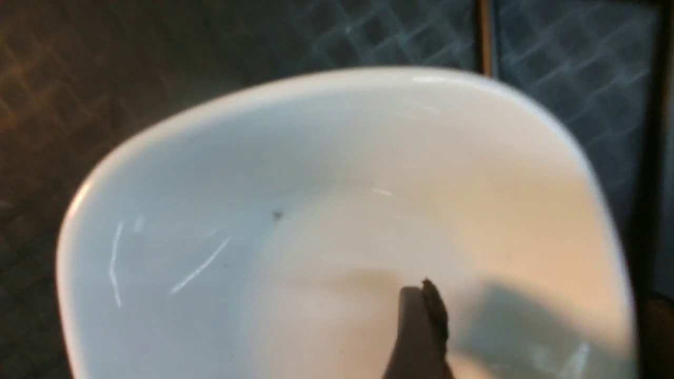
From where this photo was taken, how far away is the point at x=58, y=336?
Approximately 0.153 m.
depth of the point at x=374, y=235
Approximately 0.138 m.
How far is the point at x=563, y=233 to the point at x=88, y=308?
Approximately 0.124 m.
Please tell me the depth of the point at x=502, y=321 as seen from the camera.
Approximately 0.130 m.
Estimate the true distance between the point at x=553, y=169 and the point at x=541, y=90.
Approximately 0.025 m.
